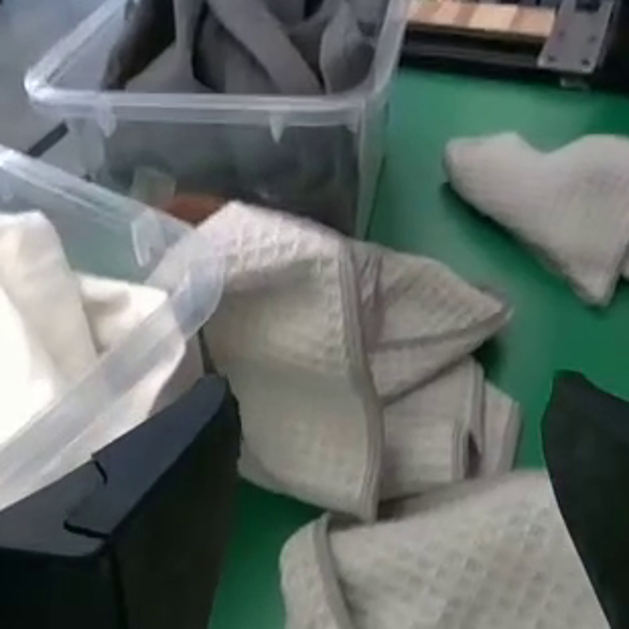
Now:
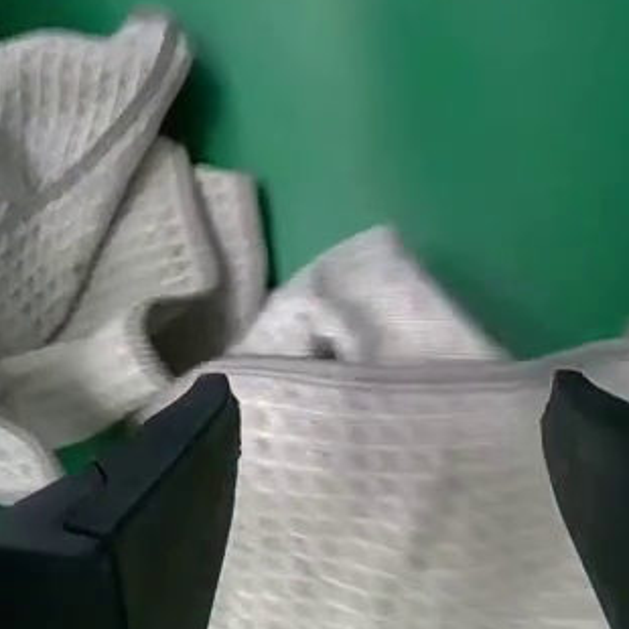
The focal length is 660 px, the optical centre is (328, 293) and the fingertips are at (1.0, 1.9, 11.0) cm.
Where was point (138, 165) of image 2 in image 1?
[457, 360]
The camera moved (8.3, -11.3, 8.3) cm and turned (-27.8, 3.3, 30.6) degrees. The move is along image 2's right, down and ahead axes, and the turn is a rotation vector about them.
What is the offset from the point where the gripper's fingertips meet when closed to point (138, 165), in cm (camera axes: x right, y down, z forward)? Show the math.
Same point in image 1: (457, 360)
Lens distortion: small
Corrected for the turn = (457, 360) rotated by (27.8, -3.3, -30.6) degrees = (357, -31)
Disparity in x = 357 - 138 = 219 px
Pixels from centre = 357 - 328 = 29 px
Depth = (focal length * move right - pixels from centre * move ahead) / disparity = (660 * 8.3 - 29 * 8.3) / 219 = (5478 - 240.7) / 219 = 5237.3 / 219 = 23.9 cm
Right of the camera = (x - centre x) * depth / focal length = (138 - 328) * 23.9 / 660 = -6.9 cm
Down from the camera = (y - centre y) * depth / focal length = (165 - 293) * 23.9 / 660 = -4.6 cm
Offset = (right, down, depth) - fingertips = (-6.9, -4.6, 23.9) - (1.0, 1.9, 11.0) = (-7.9, -6.5, 12.9) cm
Between the fingers? no
